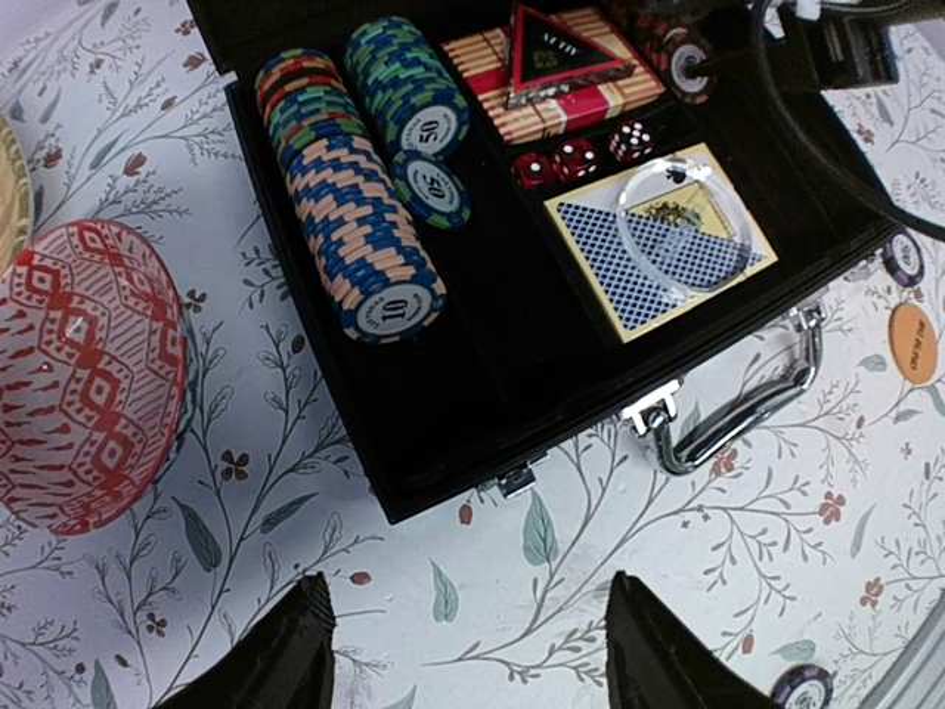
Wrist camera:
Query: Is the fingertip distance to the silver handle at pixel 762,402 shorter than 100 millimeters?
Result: no
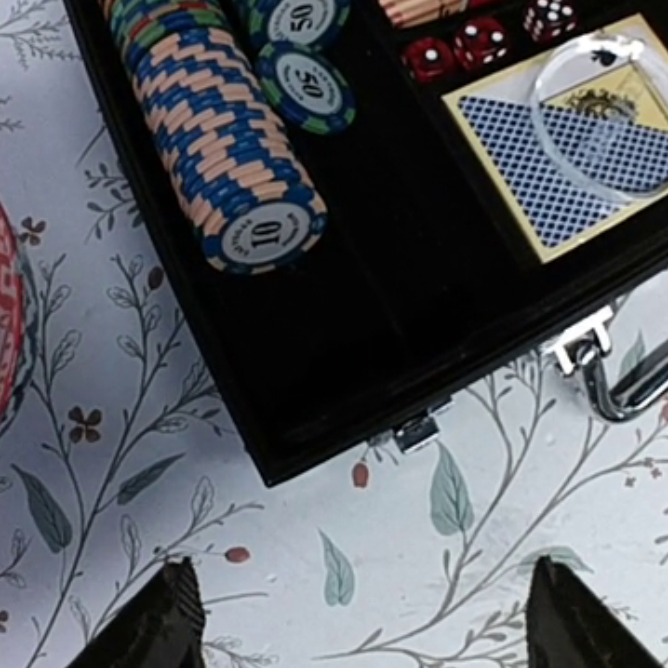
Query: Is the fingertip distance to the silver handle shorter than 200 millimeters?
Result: yes
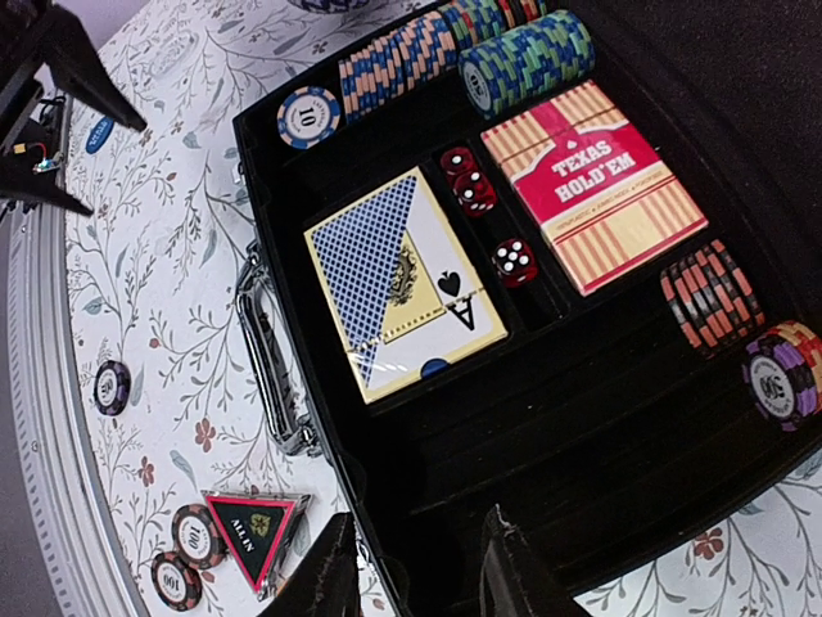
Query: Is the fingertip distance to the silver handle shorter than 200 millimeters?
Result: yes
